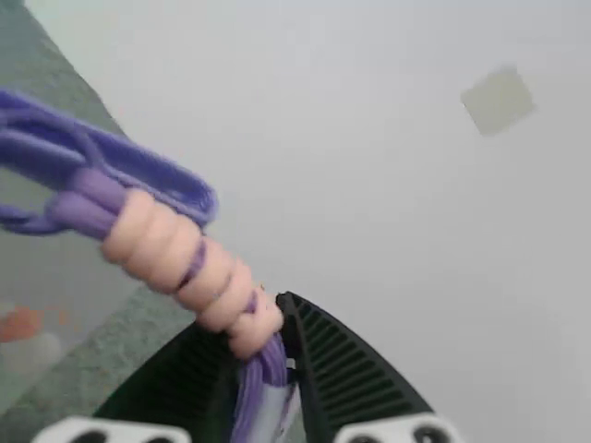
Compare the depth of the spot at <6, 392> and the spot at <355, 145>. Which is farther?
Answer:
That would be the spot at <355, 145>.
Work out how far the spot at <151, 231> is from the camera's viewpoint. Give it in meters.
Answer:
Estimated at 0.08 m.
I'd like the distance from the camera to the spot at <549, 198>. Give it in meters.
Answer:
Depth: 0.48 m.
